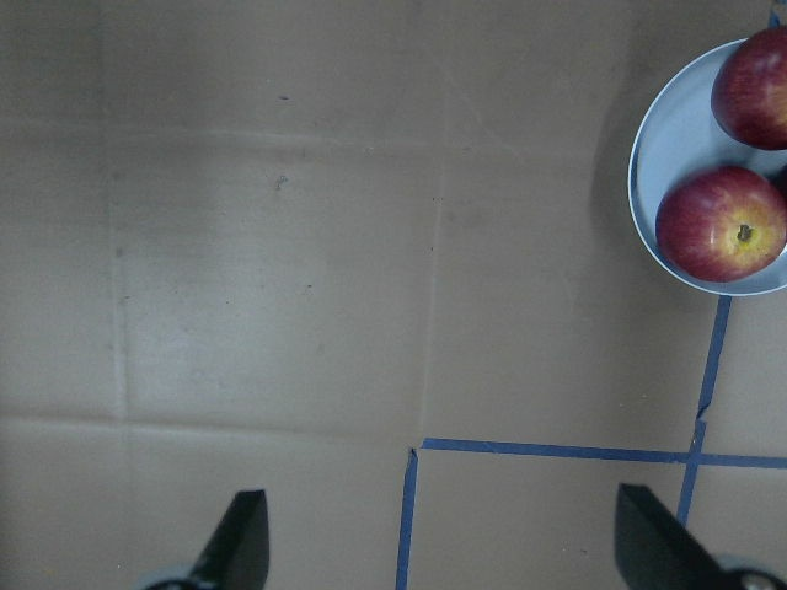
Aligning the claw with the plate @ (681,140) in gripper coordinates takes 8 inches right and 6 inches up.
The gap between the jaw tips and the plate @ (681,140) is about 14 inches.
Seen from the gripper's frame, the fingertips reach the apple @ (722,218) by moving 8 inches right, 3 inches up and 8 inches forward.
